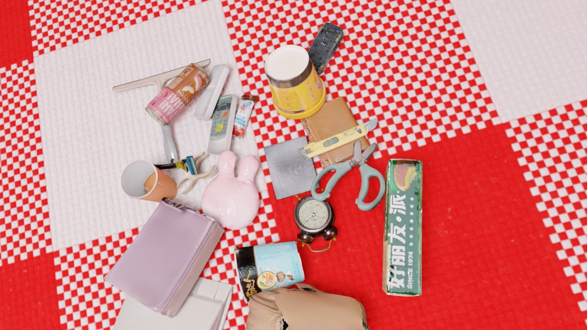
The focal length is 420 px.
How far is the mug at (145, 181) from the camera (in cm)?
87.0
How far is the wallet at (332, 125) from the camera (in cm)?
88.8
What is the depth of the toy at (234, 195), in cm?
87.6
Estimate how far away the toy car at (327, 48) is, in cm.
93.5
